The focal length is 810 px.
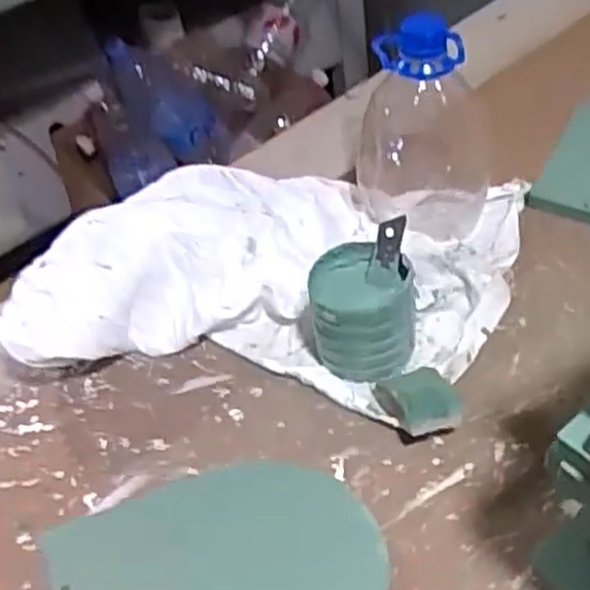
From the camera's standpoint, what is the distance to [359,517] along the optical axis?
429 mm

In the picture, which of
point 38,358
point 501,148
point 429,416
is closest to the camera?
point 429,416

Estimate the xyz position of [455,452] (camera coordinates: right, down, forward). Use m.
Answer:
(0.097, 0.095, 0.472)

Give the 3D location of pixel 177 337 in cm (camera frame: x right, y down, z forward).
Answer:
(-7.7, 3.0, 55.0)

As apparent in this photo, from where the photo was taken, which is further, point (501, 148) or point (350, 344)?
point (501, 148)

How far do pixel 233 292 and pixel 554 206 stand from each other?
0.245m

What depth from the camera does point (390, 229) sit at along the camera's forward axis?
1.663 feet

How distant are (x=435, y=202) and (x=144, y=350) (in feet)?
0.792

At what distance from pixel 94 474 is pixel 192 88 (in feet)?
4.047

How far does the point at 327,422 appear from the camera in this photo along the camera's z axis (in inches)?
19.39

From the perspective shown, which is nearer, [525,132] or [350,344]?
[350,344]

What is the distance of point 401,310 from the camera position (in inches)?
18.62

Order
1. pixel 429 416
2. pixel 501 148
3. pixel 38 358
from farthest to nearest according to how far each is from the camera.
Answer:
pixel 501 148, pixel 38 358, pixel 429 416

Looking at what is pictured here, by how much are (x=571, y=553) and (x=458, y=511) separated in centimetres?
7.1

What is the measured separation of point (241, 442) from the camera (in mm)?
502

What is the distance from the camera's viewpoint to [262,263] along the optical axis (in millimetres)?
578

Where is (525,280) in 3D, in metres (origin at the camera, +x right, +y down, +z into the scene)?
(0.163, -0.010, 0.561)

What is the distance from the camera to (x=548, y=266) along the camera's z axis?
0.562m

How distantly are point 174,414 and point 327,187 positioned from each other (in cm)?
22.5

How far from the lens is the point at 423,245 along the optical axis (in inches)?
21.89

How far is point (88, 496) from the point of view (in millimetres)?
485

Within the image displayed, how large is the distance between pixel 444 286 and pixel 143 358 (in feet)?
0.687
